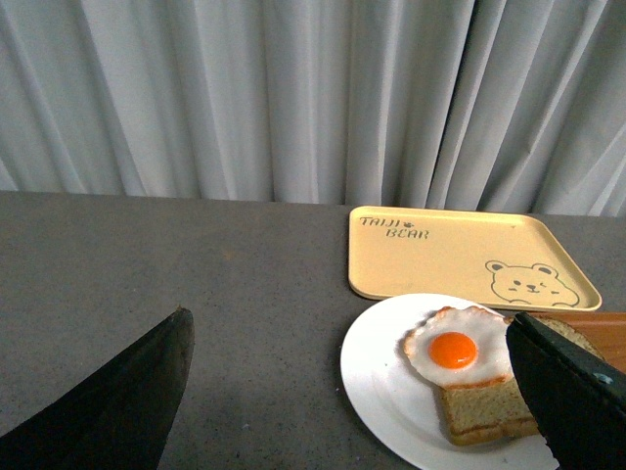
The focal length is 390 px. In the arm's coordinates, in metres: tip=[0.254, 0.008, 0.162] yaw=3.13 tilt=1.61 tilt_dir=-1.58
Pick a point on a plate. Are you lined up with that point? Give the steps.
Plate: pixel (392, 399)
Going straight down, the gripper lands: below the image
Gap right in the image ≈ 0.071 m
Gap up in the image ≈ 0.167 m
Image right, in the arm's axes = (cos(yaw), sin(yaw)) = (cos(3.13), sin(3.13)) = (-1.000, 0.012)
Image up, in the arm's axes = (-sin(yaw), cos(yaw)) = (-0.012, -1.000)
Move = gap right × image right + gap up × image up = 0.071 × (-1.000, 0.012) + 0.167 × (-0.012, -1.000) = (-0.073, -0.166) m
Goal = tip + move = (0.254, 0.008) + (-0.073, -0.166) = (0.181, -0.158) m
Length of the move = √((-0.073)² + (-0.166)²) = 0.181 m
Lined up (within 0.02 m)? 0.181 ≥ 0.02, so no
